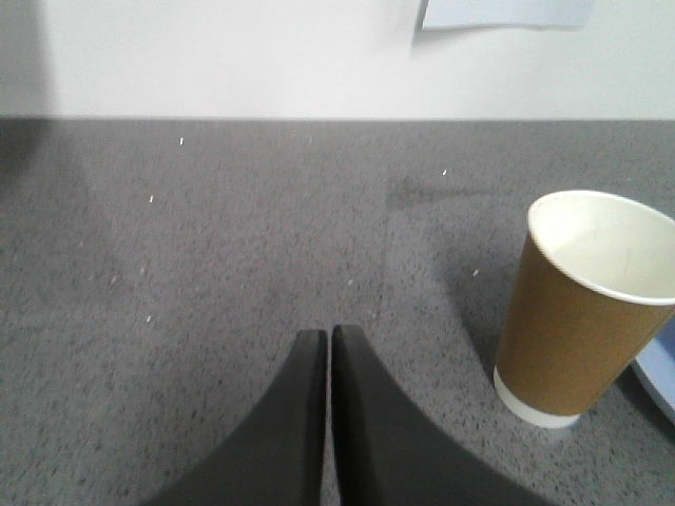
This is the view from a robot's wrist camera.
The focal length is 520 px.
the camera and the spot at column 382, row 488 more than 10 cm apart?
No.
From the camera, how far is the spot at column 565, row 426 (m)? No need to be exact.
0.33 m.
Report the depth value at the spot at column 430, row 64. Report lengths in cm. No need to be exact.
60 cm.
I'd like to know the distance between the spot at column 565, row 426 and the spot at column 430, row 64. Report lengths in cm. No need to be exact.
41 cm.
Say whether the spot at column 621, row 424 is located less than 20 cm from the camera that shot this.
No.
